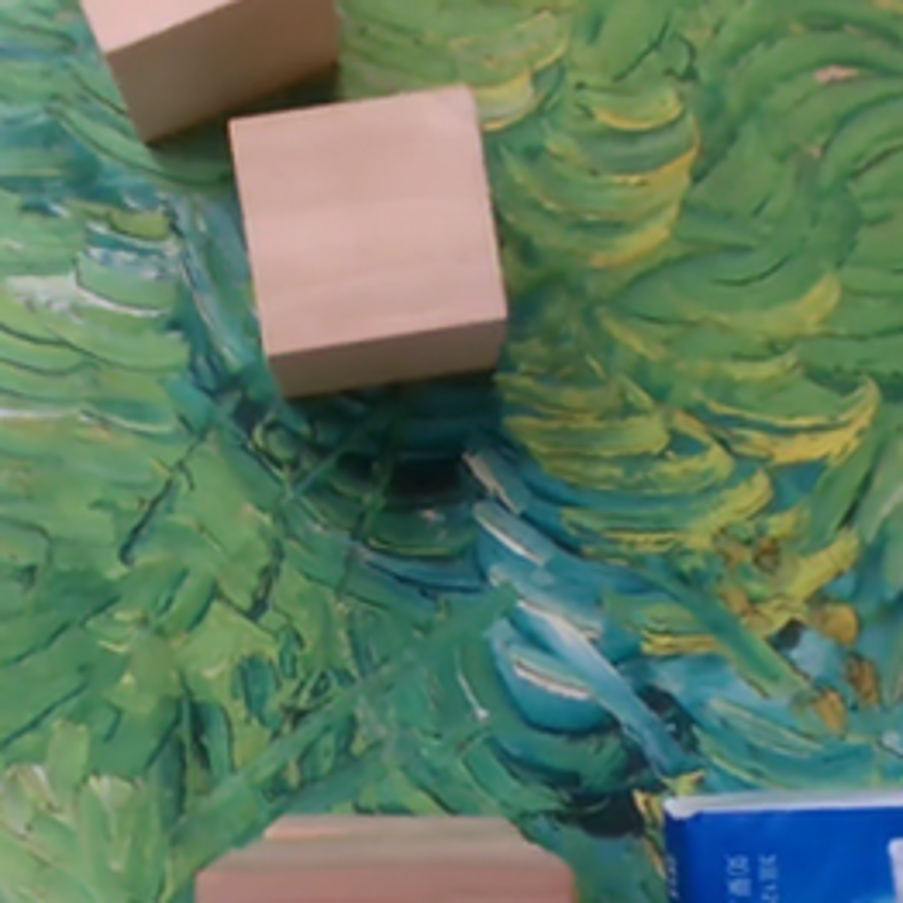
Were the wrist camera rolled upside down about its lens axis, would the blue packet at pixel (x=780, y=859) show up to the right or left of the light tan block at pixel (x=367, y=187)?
left
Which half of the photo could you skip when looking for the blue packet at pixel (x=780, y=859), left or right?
left
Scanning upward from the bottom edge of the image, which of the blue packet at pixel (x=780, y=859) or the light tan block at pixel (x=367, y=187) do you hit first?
the blue packet
